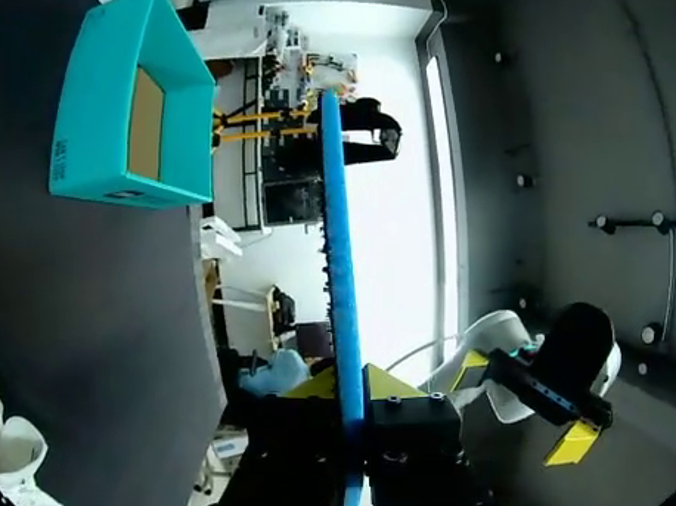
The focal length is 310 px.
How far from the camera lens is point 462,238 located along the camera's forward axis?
293.1 cm

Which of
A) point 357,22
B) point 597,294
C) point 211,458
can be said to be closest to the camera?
point 597,294

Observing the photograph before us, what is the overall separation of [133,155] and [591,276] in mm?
2899

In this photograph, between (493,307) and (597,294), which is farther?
(493,307)

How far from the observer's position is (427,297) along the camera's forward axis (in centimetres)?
334.4

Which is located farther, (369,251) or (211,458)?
(369,251)

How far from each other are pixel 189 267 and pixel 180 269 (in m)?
0.063

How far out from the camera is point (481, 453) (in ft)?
10.312

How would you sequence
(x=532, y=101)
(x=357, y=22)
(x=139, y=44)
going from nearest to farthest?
(x=139, y=44) < (x=532, y=101) < (x=357, y=22)

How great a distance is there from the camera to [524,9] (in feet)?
6.527

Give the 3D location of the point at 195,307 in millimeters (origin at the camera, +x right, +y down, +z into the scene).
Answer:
(-414, 159, 829)

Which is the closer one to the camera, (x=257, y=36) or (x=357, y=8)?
(x=257, y=36)

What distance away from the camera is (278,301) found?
271.7cm

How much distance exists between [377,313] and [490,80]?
2928 mm

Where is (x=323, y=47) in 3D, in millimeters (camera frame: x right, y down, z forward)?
(-194, -2353, 3027)

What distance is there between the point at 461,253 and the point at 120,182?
302.8 cm

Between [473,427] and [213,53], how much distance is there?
4.886 m

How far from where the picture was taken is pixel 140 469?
0.368 meters

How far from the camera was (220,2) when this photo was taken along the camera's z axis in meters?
2.227

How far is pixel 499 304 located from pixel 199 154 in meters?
3.276

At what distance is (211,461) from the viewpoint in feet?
7.119

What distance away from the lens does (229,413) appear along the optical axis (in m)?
1.944

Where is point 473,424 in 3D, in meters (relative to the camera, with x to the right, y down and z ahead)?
(1.588, 2.075, 3.085)
